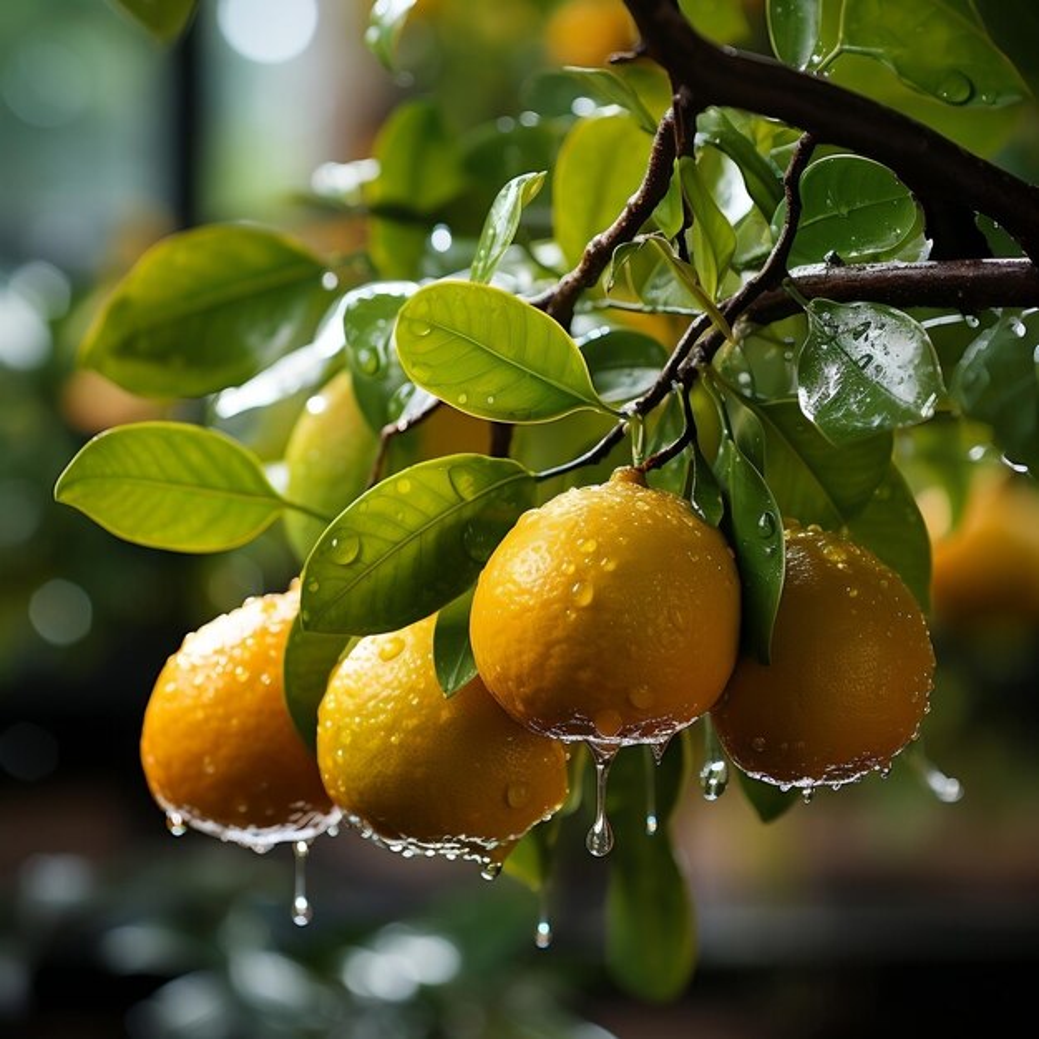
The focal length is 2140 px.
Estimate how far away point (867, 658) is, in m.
0.484
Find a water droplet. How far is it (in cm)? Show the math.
Position in the image: (601, 824)
Edge pixels: (599, 857), (601, 744)
Span in pixels = √((601 − 599)² + (857 − 744)²) = 113 px
Real span ≈ 2.9 cm
Distance = focal length × real span / span in pixels = 2140 × 2.9 / 113 = 54.9 cm
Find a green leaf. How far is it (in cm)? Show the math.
Position in the image: (646, 878)
Edge pixels: (643, 749), (649, 998)
Span in pixels = √((649 − 643)² + (998 − 749)²) = 249 px
Real span ≈ 8.3 cm
Distance = focal length × real span / span in pixels = 2140 × 8.3 / 249 = 71.3 cm
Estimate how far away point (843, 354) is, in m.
0.486
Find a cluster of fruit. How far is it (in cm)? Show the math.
Position in the image: (546, 687)
Edge pixels: (148, 760), (918, 614)
Span in pixels = √((918 − 148)² + (760 − 614)²) = 784 px
Real span ≈ 18.0 cm
Distance = focal length × real span / span in pixels = 2140 × 18.0 / 784 = 49.1 cm
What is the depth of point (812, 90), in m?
0.441
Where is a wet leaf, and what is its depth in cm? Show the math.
Position in the image: (208, 311)
Edge pixels: (82, 360), (324, 268)
Span in pixels = √((324 − 82)² + (360 − 268)²) = 259 px
Real span ≈ 8.3 cm
Distance = focal length × real span / span in pixels = 2140 × 8.3 / 259 = 68.6 cm
